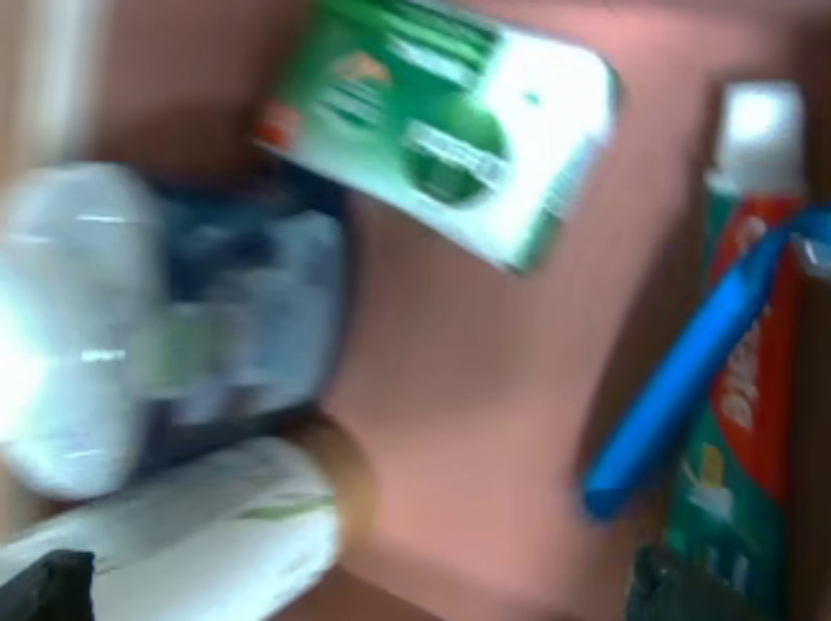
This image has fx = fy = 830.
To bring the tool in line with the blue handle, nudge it right.
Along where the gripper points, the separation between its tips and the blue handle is 10.2 cm.
